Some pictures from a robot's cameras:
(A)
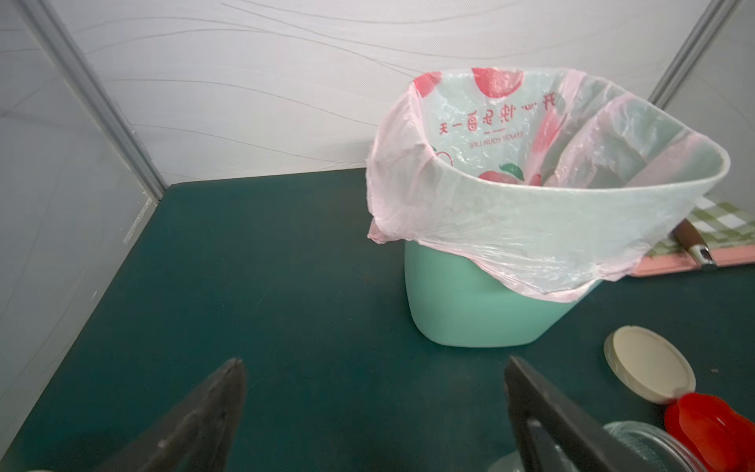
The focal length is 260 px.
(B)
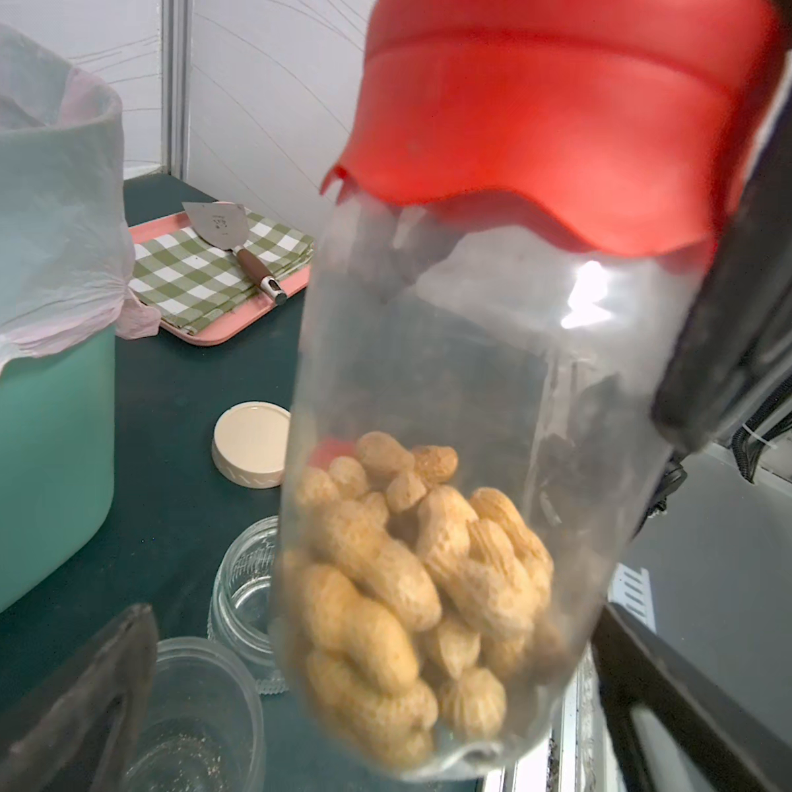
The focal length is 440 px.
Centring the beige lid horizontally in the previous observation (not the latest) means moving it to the left.
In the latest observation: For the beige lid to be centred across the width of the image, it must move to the right.
